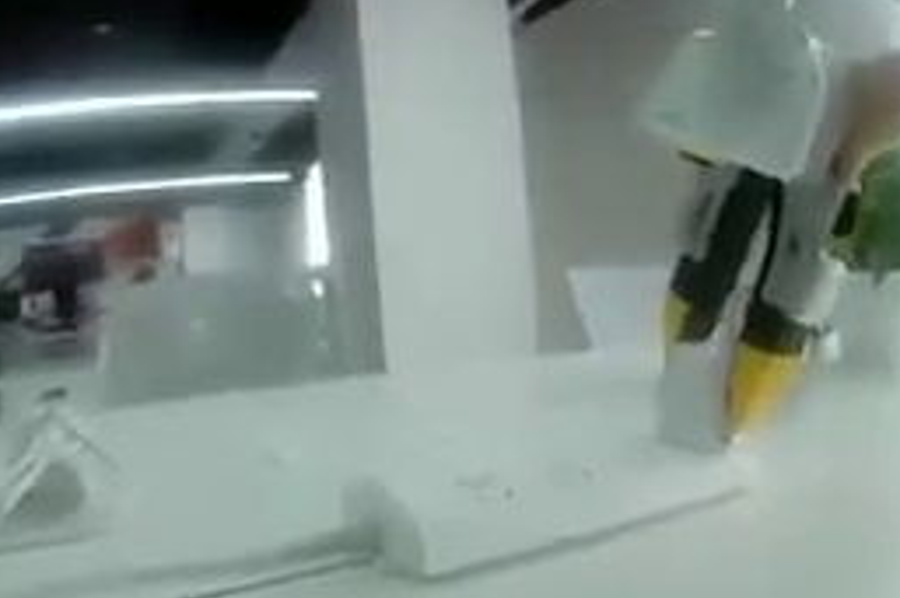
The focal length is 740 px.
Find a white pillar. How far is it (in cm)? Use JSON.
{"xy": [400, 40], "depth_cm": 298.8}
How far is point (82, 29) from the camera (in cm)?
340.9
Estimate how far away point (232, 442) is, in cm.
57.1
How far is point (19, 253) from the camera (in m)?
3.96
